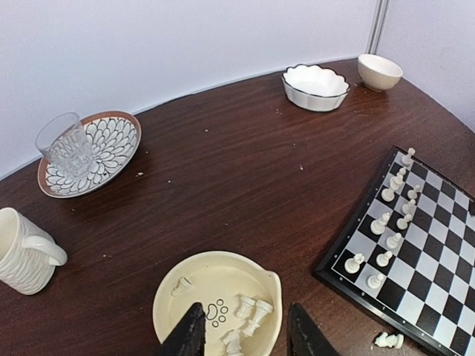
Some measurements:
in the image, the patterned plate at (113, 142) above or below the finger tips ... above
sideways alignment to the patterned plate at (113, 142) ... 24.4 cm to the left
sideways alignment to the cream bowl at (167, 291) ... 8.3 cm to the left
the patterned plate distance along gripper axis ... 34.0 cm
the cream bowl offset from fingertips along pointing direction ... 10.7 cm
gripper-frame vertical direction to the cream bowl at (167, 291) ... down
